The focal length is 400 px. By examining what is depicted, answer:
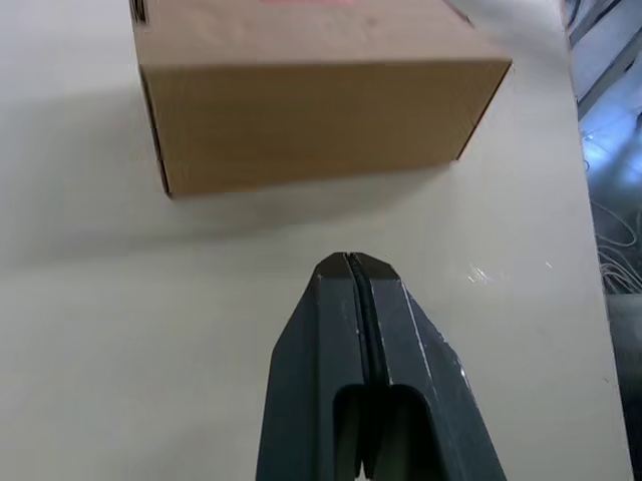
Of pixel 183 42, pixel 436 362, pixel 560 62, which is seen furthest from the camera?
pixel 560 62

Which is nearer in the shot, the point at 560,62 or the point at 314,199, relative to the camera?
the point at 314,199

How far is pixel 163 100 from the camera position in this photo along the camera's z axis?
126mm

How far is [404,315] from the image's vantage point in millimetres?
67

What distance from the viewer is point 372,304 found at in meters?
0.069

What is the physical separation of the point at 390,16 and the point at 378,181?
2.65 inches

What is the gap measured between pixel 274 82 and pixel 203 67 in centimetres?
2.3

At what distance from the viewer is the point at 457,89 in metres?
0.157

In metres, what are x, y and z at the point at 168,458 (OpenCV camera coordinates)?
(-0.036, 0.052, 0.093)

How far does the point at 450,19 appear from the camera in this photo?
16.8 cm

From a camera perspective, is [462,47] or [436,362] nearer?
[436,362]

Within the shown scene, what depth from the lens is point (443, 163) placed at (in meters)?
0.192

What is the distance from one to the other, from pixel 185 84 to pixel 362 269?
86 mm

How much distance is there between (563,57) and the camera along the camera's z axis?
0.933ft

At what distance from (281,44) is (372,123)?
0.151 feet

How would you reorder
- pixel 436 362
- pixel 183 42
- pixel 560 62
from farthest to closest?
1. pixel 560 62
2. pixel 183 42
3. pixel 436 362

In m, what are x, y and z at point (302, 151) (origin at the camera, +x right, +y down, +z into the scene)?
(-0.007, -0.036, 0.160)

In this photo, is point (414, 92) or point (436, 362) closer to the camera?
point (436, 362)

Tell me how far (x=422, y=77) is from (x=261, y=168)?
2.79 inches

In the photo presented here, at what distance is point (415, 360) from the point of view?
6.1cm

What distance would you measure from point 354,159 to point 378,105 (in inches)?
1.07

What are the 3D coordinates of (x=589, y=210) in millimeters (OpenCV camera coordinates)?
(129, -14, 188)

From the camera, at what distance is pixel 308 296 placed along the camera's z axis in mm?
74
